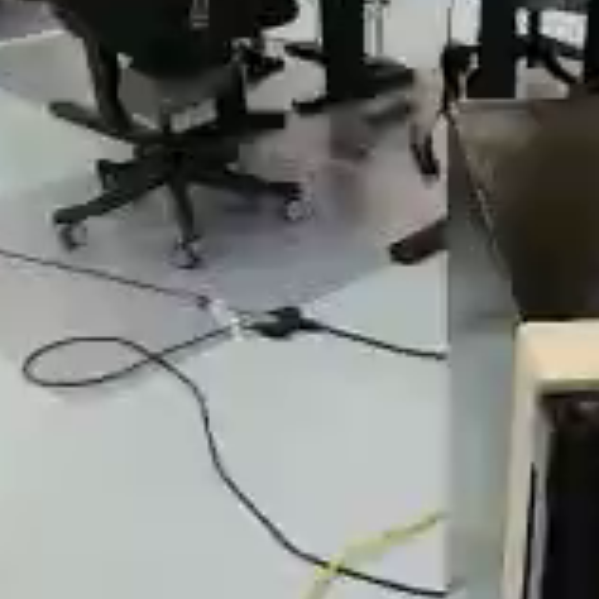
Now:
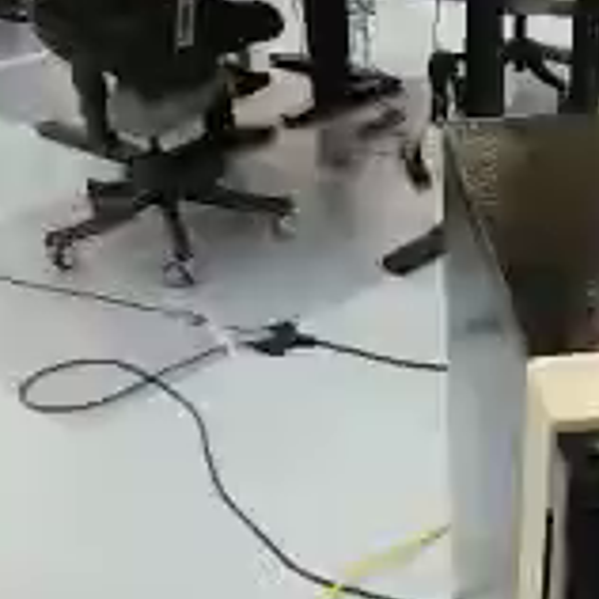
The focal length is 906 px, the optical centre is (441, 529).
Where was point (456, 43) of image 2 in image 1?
[470, 36]
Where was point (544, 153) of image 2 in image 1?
[549, 134]
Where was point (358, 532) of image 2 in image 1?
[354, 516]
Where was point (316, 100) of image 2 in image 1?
[328, 88]
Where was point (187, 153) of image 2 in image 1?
[198, 136]
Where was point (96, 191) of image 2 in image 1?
[106, 170]
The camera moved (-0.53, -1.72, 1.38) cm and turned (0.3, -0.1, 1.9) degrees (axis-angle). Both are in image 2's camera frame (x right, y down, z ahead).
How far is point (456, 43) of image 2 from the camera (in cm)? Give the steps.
Same point in image 1: (470, 36)
Lens distortion: small
Corrected for the turn = (470, 36) rotated by (-0.3, 0.1, -1.9) degrees = (455, 41)
Shift in y = 41 − 43 = -2 px, too small to triangulate
Depth ≈ 386.9 cm
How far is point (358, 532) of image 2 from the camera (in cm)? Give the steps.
Same point in image 1: (354, 516)
Lens distortion: small
Corrected for the turn = (354, 516) rotated by (-0.3, 0.1, -1.9) degrees = (355, 524)
Shift in y = 524 − 532 = -8 px, too small to triangulate
Depth ≈ 151.5 cm
